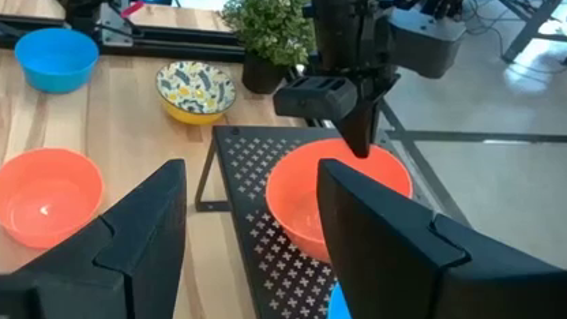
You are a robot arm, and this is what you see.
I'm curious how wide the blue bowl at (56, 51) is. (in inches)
4.4
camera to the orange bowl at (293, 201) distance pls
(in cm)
38.7
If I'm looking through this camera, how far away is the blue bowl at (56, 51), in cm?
70.4
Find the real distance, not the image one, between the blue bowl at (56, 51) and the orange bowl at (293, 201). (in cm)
48.5
